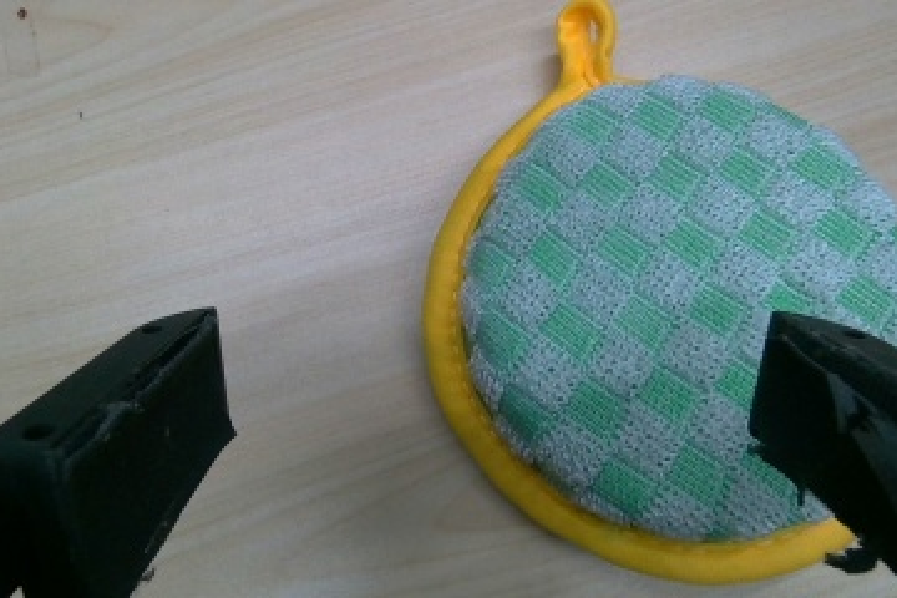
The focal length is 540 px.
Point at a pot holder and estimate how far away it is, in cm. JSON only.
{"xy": [669, 213], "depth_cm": 11.8}
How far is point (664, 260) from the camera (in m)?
0.116
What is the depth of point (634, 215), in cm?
11.9
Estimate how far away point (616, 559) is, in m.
0.120
